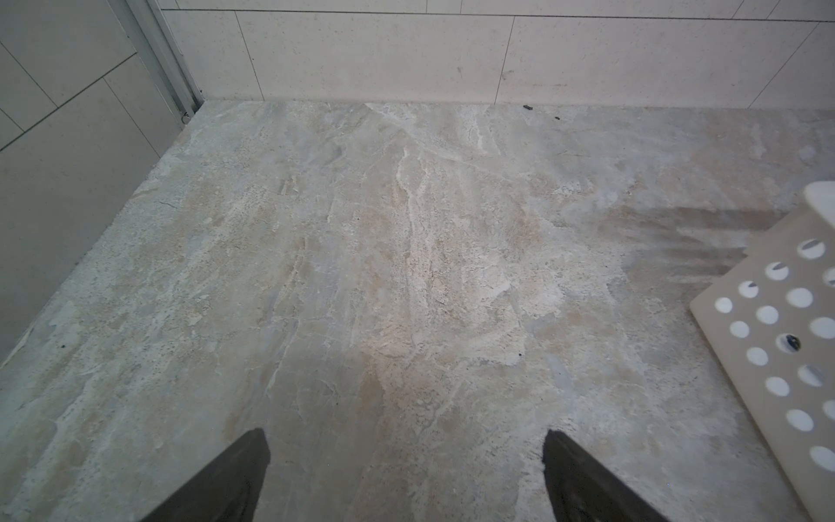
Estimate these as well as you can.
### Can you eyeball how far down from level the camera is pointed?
51°.

